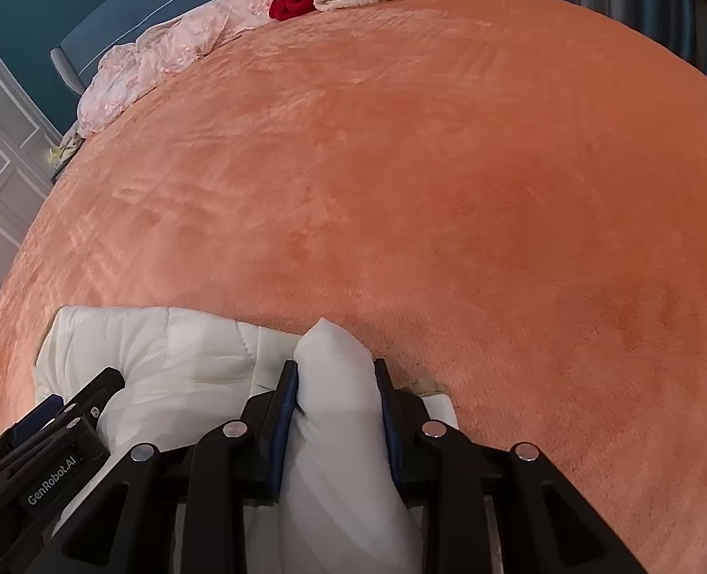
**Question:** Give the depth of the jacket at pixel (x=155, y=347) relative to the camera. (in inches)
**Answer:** 4.8

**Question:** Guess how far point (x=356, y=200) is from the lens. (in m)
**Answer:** 0.164

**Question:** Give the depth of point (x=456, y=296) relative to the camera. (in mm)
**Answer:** 120

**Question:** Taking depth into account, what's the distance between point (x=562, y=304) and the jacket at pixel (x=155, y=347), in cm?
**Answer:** 17.5

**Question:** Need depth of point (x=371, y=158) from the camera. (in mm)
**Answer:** 181

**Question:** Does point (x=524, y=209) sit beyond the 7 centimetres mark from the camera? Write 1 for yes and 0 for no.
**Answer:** 1

